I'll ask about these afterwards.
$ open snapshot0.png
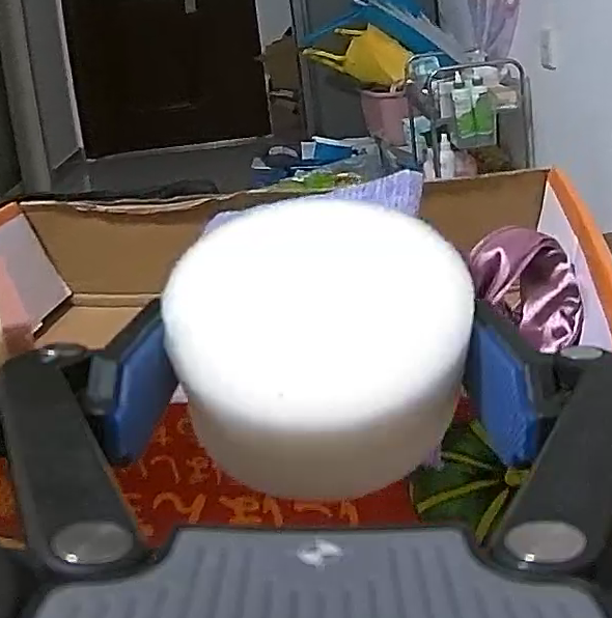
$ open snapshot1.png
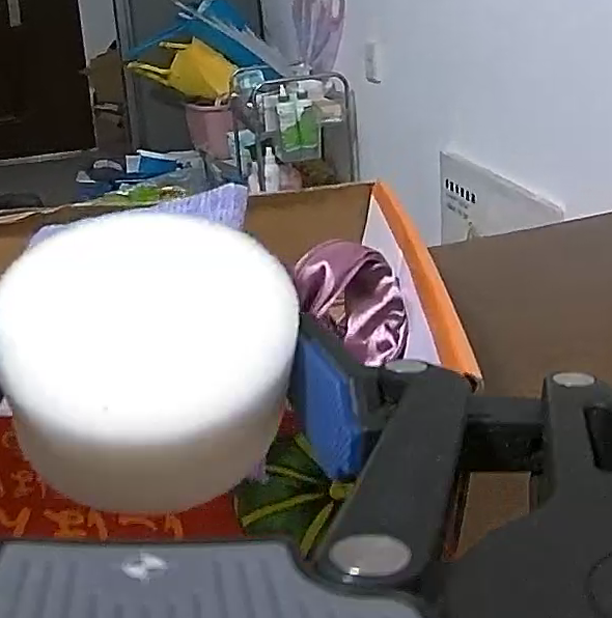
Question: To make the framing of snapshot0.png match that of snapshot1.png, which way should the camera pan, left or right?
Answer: right

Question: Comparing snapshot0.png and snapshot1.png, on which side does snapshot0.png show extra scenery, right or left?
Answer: left

